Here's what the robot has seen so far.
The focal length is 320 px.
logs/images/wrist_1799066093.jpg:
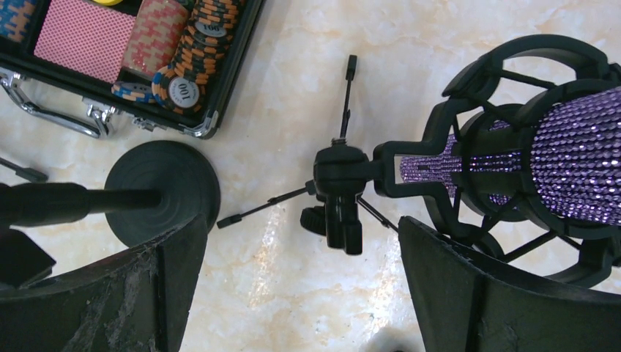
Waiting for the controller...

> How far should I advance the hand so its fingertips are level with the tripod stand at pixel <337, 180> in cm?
1.1cm
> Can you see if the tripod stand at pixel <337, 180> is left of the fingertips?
no
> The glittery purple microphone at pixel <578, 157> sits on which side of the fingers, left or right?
right
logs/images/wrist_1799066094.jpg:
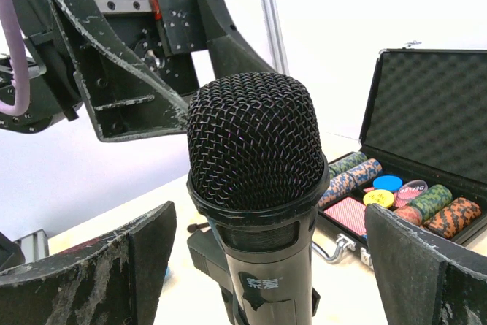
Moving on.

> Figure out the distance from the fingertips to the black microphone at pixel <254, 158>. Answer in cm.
6.4cm
